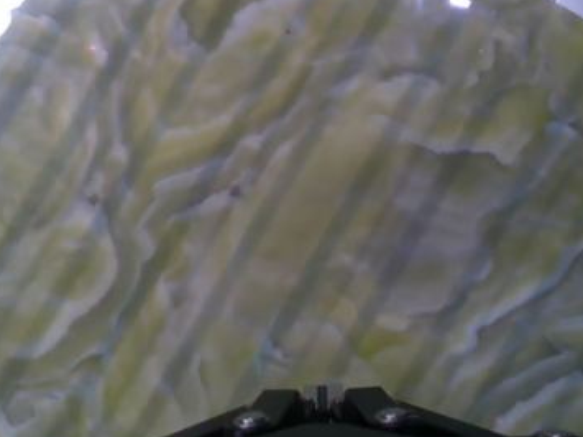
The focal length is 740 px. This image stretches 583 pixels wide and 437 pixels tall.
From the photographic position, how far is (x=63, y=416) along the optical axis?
0.44m

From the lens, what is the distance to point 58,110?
442mm

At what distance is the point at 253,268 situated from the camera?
0.43 meters

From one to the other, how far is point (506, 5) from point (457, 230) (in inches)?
5.30

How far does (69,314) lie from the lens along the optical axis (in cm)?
44.1

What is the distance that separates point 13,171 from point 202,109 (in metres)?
0.12

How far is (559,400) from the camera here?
42.1cm

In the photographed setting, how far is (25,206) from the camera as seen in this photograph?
443mm

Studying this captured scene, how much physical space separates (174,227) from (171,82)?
8.5 centimetres

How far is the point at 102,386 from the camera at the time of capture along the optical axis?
17.33 inches

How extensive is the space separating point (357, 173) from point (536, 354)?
0.15 m

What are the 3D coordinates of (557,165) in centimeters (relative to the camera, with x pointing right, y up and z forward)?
(15.4, 3.1, 42.1)

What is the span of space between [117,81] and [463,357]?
25.7 cm

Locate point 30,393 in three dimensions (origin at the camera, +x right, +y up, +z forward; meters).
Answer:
(-0.150, -0.100, 0.443)

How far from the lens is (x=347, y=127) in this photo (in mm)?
430

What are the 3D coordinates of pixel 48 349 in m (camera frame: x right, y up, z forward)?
(-0.140, -0.075, 0.442)

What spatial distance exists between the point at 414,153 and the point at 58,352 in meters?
0.24

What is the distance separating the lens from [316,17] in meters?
0.43
